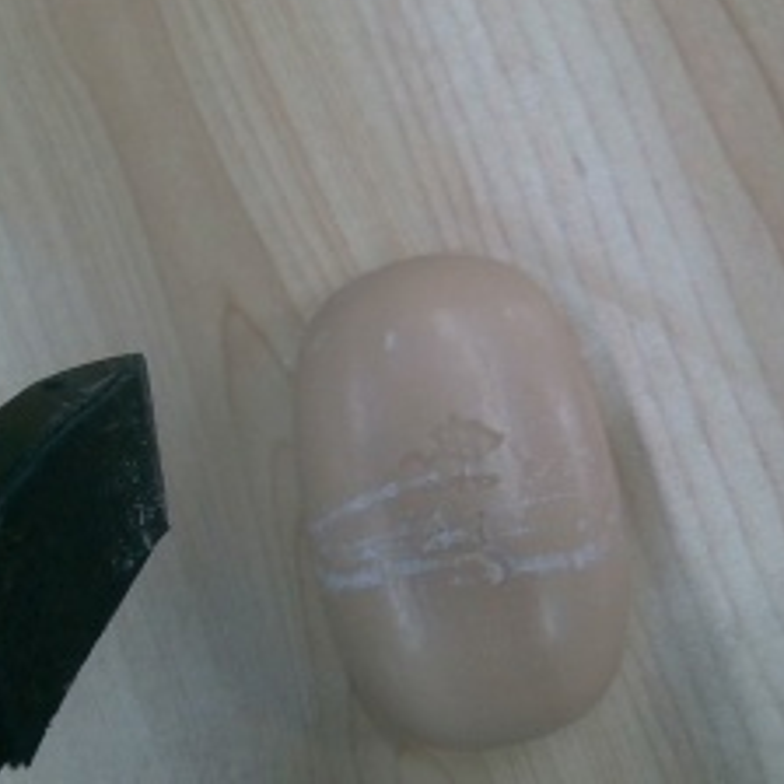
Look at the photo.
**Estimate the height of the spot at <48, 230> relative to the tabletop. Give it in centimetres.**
0.0 centimetres

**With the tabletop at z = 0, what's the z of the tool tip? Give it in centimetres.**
4.6 centimetres

